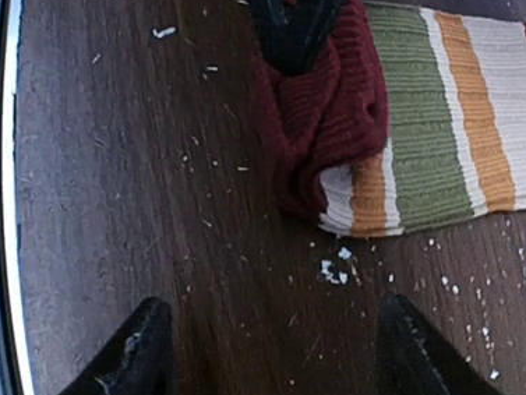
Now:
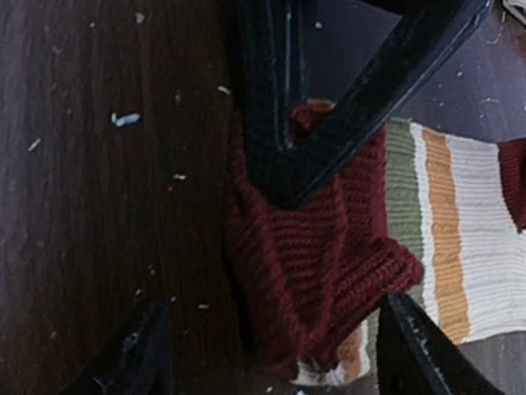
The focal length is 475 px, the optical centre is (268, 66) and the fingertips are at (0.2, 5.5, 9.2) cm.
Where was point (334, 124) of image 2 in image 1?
out of view
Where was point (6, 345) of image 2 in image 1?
[79, 207]
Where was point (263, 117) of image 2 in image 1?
[260, 5]
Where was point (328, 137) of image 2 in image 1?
[305, 2]
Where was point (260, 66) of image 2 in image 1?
out of view
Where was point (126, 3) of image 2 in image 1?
out of view
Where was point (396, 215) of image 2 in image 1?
[416, 84]
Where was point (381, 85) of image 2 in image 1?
out of view
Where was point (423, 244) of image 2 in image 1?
[450, 110]
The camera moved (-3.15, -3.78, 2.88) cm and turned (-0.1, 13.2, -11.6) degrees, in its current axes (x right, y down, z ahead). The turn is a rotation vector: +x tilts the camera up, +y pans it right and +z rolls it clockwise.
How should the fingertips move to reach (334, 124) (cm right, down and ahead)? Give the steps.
Same point in image 1: out of view, so can't triangulate
Depth: about 11.3 cm
Right of the camera = (x - centre x) * depth / focal length = (334 - 268) * 11.3 / 475 = 1.6 cm
Down from the camera = (y - centre y) * depth / focal length = (124 - 66) * 11.3 / 475 = 1.4 cm
From the fingertips = (right, down, depth) - fingertips = (1.6, 1.4, 11.3) - (0.2, 5.5, 9.2) = (1.4, -4.1, 2.1) cm
Between the fingers? no
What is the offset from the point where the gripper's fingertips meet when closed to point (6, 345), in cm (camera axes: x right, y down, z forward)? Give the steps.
Same point in image 1: (79, 207)
Lens distortion: too large to triangulate
Depth: about 8.6 cm
Right of the camera: about -6.1 cm
Down from the camera: about 6.5 cm
From the fingertips = (right, down, depth) - fingertips = (-6.1, 6.5, 8.6) - (0.2, 5.5, 9.2) = (-6.3, 1.0, -0.6) cm
Between the fingers? no
